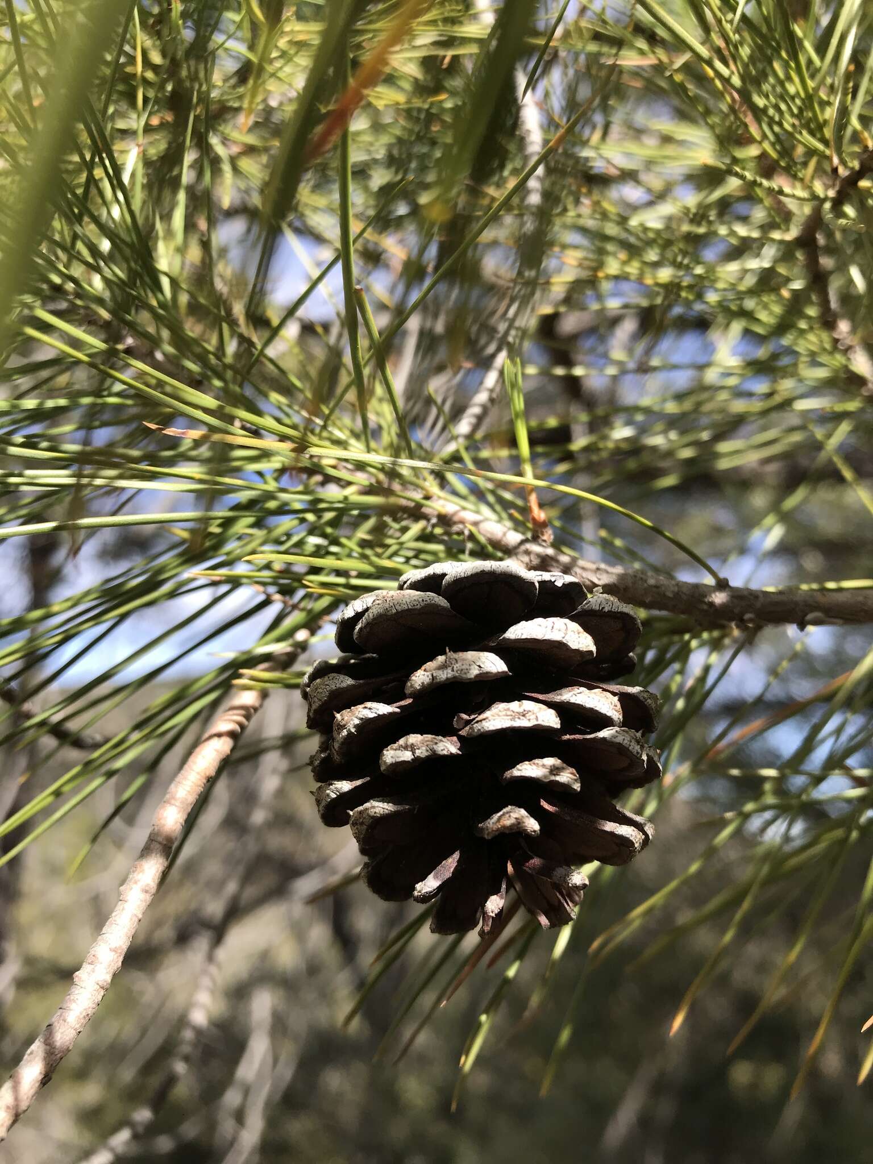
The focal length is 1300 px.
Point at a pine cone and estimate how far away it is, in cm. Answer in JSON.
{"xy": [483, 740], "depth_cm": 24.2}
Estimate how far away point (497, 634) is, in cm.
25.2
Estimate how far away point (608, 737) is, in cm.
23.9
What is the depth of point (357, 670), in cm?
25.6
